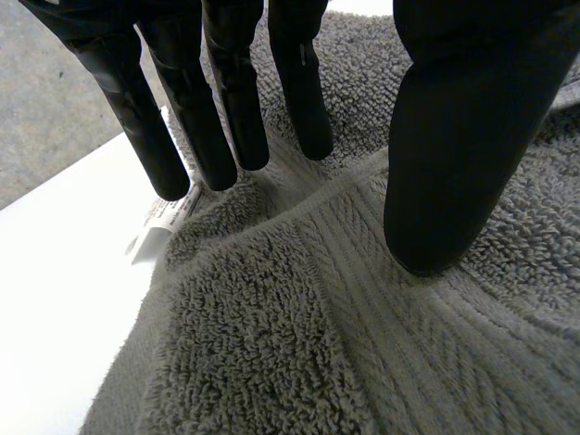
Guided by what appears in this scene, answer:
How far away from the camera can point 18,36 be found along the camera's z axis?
1.458 ft

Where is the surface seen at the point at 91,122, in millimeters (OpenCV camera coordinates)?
(-280, -133, 512)

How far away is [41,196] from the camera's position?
45.7 centimetres

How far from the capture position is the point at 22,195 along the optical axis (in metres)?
0.491

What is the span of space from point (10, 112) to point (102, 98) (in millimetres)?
109

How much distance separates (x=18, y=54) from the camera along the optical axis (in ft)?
1.471

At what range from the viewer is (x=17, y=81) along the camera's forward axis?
0.455 meters

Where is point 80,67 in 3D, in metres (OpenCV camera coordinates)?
(-0.281, -0.201, 0.485)

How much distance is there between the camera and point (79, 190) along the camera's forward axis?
0.421 m

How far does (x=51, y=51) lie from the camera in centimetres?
46.4

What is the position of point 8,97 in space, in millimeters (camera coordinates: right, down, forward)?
(-353, -150, 456)

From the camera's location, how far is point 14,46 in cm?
44.4

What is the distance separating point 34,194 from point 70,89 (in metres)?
0.148

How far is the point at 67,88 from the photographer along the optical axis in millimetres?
485
